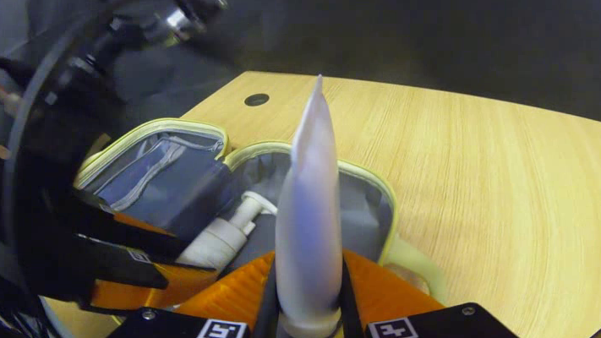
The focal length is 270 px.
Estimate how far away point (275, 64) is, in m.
0.62
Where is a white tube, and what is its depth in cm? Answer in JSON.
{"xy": [307, 220], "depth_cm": 9.8}
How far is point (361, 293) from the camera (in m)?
0.09
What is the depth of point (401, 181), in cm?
34.2
